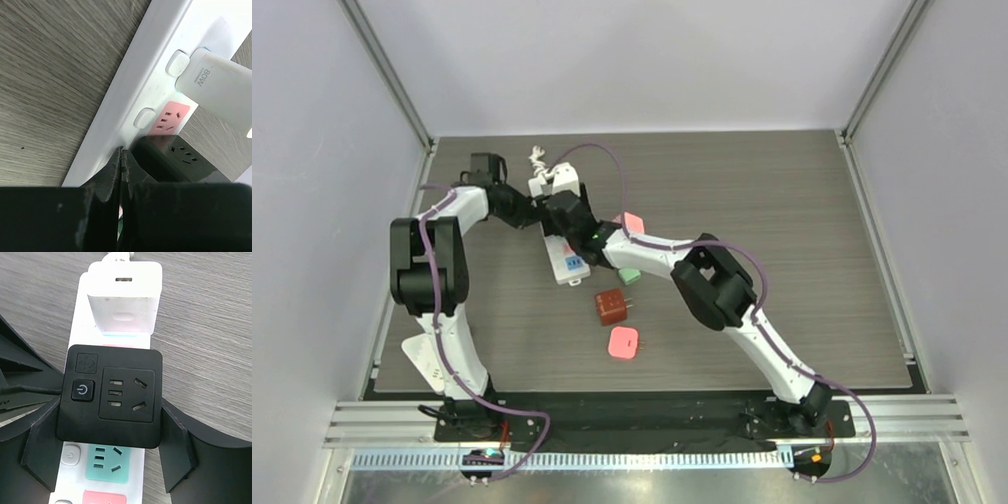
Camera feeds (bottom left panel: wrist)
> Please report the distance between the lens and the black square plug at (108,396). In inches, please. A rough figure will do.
Roughly 5 inches from the viewpoint.
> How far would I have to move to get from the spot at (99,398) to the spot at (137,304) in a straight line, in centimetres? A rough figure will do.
It's about 7 centimetres.
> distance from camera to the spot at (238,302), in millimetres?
Close to 237 millimetres.
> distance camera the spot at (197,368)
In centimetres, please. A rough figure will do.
The camera is 22 centimetres from the spot at (197,368).
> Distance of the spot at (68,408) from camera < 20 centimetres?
yes
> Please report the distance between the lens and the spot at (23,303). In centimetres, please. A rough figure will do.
It's roughly 24 centimetres from the lens.
